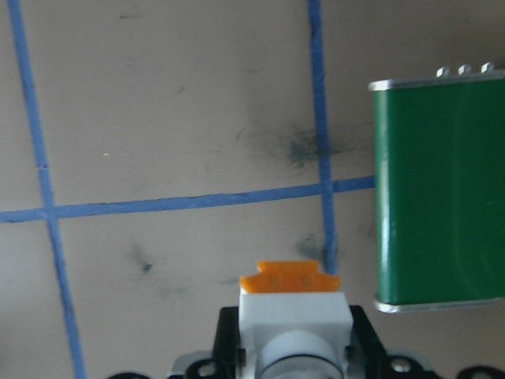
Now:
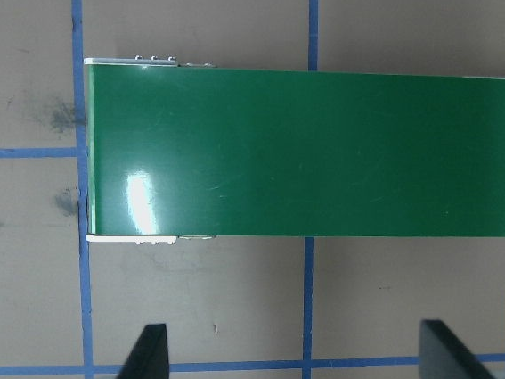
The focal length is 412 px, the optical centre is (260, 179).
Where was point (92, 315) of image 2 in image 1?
hidden
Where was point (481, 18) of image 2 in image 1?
out of view
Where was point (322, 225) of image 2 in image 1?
out of view
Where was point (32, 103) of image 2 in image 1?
[265, 136]
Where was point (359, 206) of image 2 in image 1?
out of view
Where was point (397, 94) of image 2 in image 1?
out of view
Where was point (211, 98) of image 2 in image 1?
out of view
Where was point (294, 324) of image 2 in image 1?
out of view
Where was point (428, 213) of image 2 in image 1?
out of view
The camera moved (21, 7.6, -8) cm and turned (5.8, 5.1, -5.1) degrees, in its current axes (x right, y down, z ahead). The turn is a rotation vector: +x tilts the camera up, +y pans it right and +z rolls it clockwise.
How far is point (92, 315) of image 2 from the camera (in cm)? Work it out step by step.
In image 1: hidden, so can't triangulate
Estimated depth ≈ 44.7 cm
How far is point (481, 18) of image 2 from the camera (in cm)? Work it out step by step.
In image 1: out of view, so can't triangulate
Estimated depth ≈ 44.5 cm
